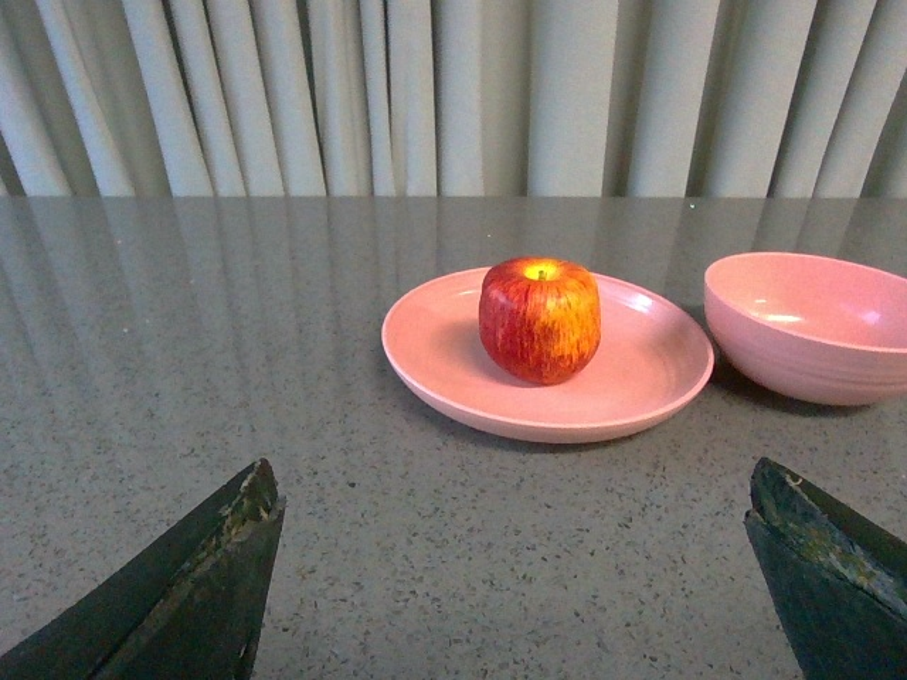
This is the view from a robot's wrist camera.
(1) Along the approach vector, what's the offset from the TCP to the plate at [654, 361]?
Solution: 225 millimetres
(2) Please estimate how far the apple at [540, 310] lies ahead of the gripper tips along its pointing axis.
Solution: 191 millimetres
(3) Quick check: fingertips to the bowl at [839, 354], along the approach axis, how far?
Solution: 160 millimetres
